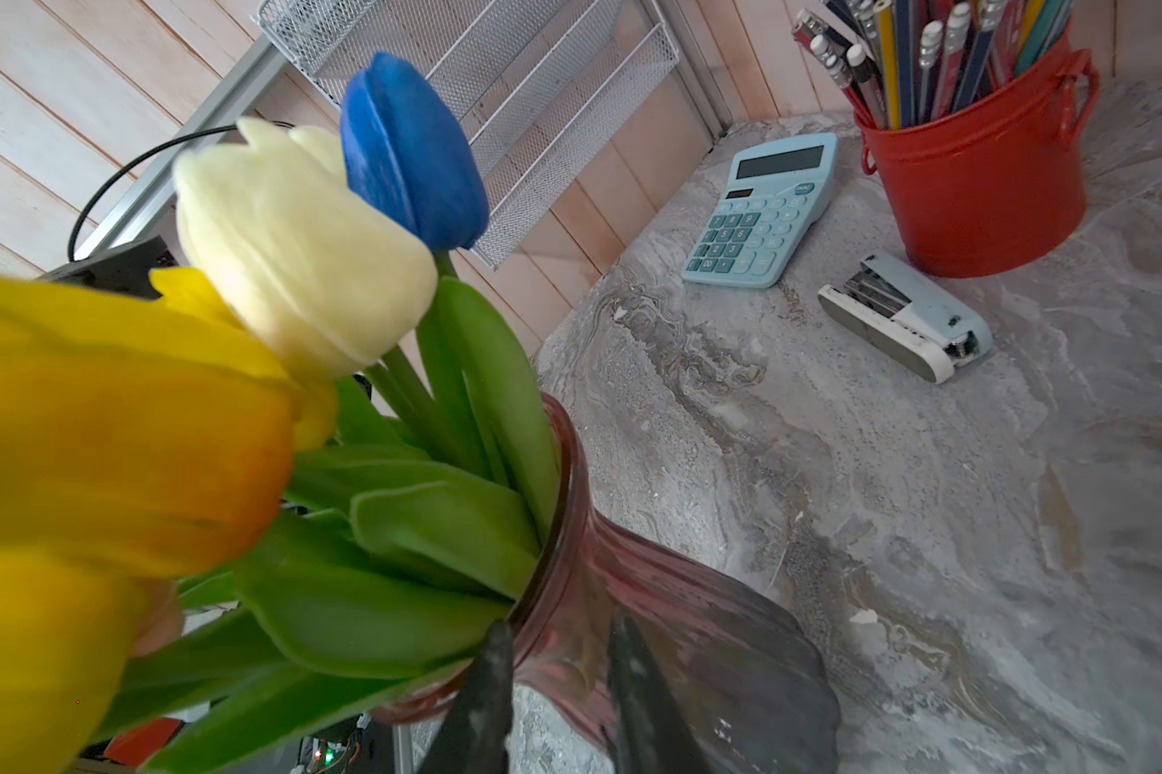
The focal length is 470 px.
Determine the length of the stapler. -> Approx. 9.4 cm
